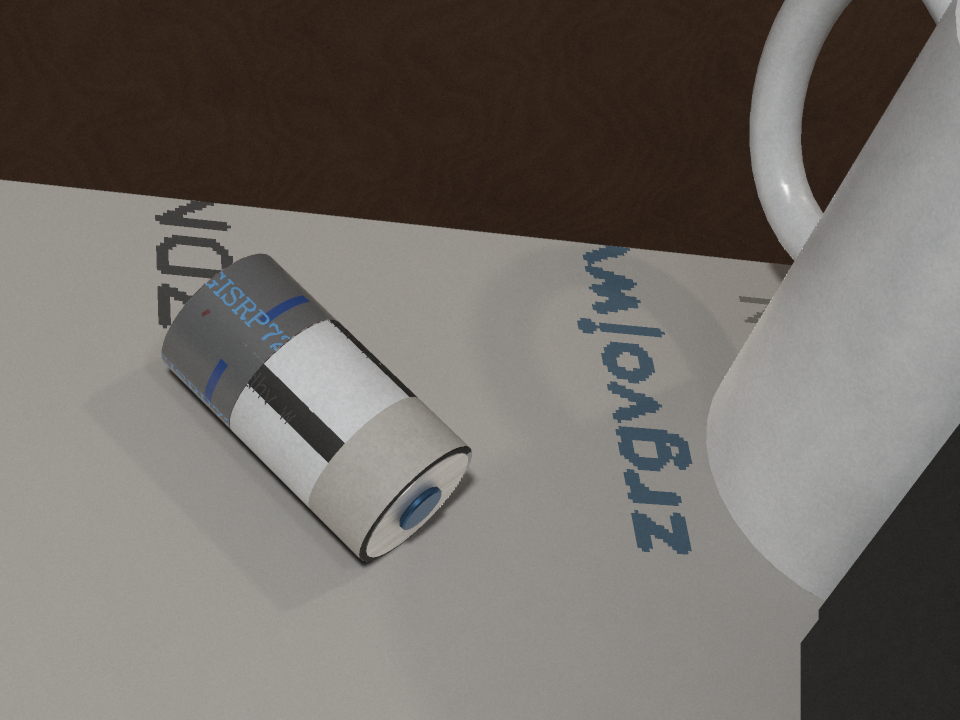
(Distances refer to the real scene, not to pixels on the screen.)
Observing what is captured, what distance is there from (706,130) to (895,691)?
43.5cm

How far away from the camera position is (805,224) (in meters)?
0.408

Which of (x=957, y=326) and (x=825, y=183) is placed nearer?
(x=957, y=326)

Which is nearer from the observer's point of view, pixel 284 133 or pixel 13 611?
pixel 13 611

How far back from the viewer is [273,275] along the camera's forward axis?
367mm

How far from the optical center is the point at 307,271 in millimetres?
404

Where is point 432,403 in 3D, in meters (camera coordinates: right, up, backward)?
(-0.009, -0.008, -0.393)

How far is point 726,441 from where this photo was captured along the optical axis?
396 millimetres

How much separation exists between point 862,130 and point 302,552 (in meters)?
0.441

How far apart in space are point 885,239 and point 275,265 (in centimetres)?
10.3

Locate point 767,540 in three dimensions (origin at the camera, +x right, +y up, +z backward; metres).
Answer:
(0.052, -0.032, -0.391)

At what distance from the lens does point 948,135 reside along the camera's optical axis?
12.93 inches

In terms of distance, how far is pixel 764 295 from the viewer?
435mm

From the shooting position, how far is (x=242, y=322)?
1.182ft

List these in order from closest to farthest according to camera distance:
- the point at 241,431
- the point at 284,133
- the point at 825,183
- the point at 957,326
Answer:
the point at 957,326 → the point at 241,431 → the point at 284,133 → the point at 825,183

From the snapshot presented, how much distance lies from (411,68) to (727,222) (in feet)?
0.476

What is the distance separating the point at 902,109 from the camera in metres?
0.344

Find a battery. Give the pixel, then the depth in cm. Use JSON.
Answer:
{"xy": [315, 405], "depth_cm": 35.5}
